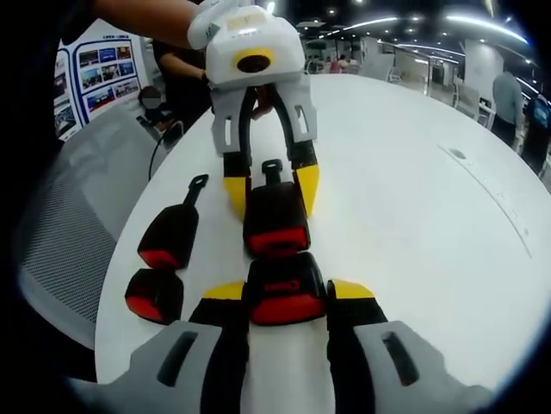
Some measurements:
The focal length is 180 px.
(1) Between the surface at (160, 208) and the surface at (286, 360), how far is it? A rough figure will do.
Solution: 10 inches
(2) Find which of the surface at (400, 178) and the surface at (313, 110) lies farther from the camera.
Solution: the surface at (400, 178)
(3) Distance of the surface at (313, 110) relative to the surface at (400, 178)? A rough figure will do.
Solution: 6 inches
